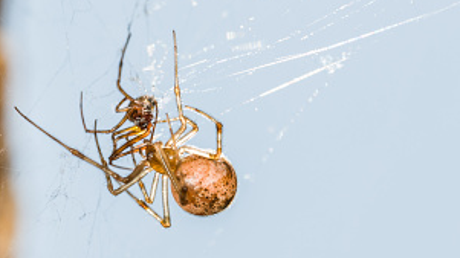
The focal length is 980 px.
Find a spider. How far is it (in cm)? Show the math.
Location: (161, 158)
Endpoints: (14, 107), (231, 200)
Apparent span = √((231 − 14)² + (200 − 107)²) = 236 px
True span ≈ 1.4 cm
Distance = focal length × true span / apparent span = 980 × 1.4 / 236 = 5.8 cm
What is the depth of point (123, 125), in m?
0.06
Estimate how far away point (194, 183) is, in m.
0.06
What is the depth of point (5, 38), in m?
0.05
